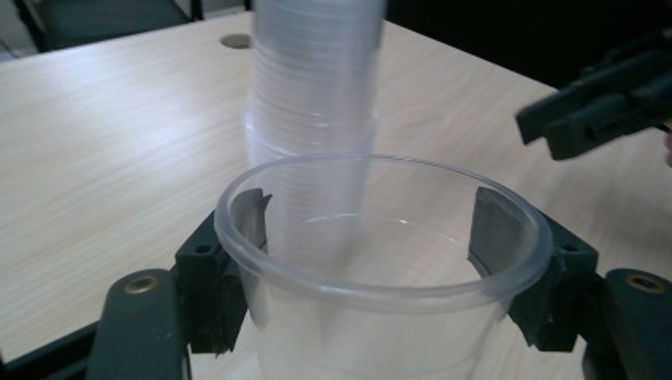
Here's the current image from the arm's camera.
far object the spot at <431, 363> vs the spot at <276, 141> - the spot at <276, 141>
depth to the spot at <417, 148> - 12.9 inches
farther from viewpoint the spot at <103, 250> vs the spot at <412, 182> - the spot at <103, 250>
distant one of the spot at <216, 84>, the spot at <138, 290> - the spot at <216, 84>
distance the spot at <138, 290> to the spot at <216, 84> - 13.5 inches
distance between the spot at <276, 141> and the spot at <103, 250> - 5.6 inches
